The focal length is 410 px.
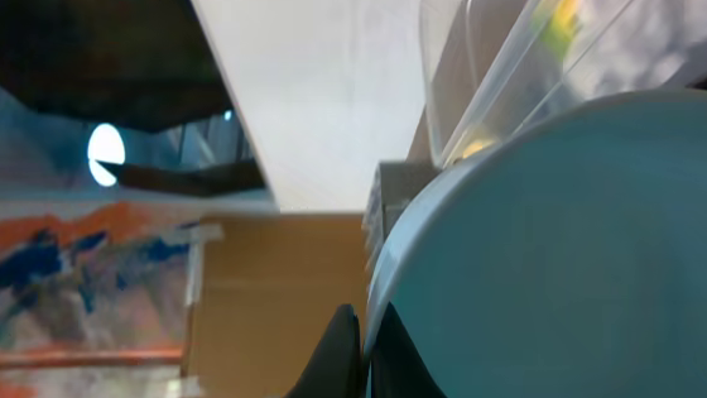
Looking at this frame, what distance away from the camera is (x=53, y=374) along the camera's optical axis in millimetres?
1148

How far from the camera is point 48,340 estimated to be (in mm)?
1175

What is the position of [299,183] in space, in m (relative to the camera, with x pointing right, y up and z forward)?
(-0.146, 0.042, 1.119)

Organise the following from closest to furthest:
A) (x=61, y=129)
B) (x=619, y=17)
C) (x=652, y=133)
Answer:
(x=652, y=133), (x=619, y=17), (x=61, y=129)

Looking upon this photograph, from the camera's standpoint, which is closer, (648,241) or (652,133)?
(652,133)

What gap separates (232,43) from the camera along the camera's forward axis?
0.620 meters

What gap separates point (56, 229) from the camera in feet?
4.228

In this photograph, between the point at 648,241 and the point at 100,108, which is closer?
the point at 648,241

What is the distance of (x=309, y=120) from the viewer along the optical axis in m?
0.821

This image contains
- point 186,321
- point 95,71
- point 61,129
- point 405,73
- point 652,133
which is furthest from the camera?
point 61,129

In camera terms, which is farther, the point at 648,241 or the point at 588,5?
the point at 588,5

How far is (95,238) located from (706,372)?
1.468 metres

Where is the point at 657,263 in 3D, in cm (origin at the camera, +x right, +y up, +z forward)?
(8.9, -1.9, 11.8)

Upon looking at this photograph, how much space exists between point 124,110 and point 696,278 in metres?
1.371

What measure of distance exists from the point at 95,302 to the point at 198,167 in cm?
49.8

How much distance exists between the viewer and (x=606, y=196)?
0.365 feet

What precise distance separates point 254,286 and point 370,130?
61.4cm

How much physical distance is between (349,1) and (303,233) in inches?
31.99

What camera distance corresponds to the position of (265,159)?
98.1 centimetres

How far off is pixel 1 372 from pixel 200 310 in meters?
0.563

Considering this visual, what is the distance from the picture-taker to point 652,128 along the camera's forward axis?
0.094 m

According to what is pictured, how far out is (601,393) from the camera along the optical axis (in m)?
0.126

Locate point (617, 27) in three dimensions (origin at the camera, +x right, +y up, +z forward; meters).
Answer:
(0.121, 0.078, 0.182)
